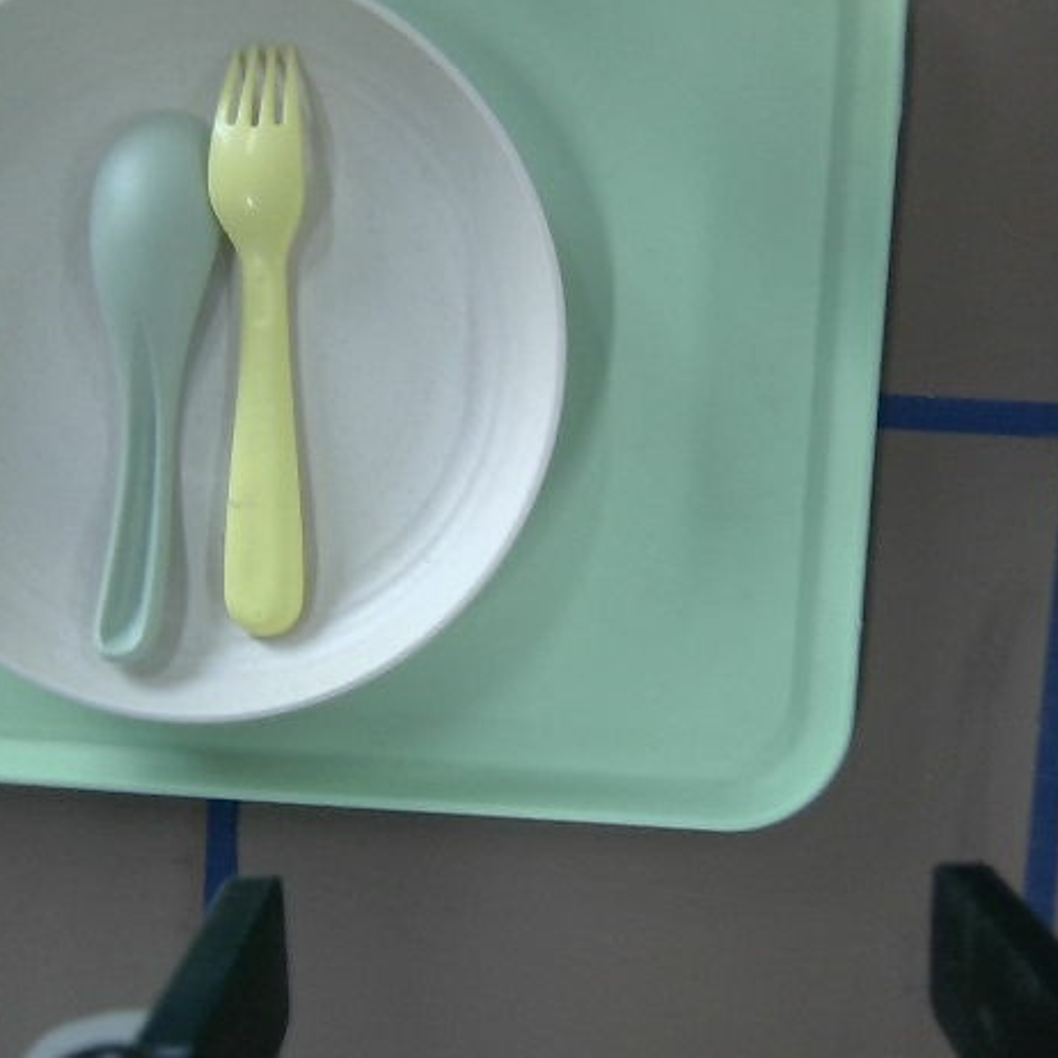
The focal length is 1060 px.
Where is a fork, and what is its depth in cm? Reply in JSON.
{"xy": [255, 159], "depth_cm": 27.8}
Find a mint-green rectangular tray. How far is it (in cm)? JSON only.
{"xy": [651, 669], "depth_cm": 30.5}
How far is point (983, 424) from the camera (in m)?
0.299
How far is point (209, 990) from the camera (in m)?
0.115
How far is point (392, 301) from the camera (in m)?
0.294
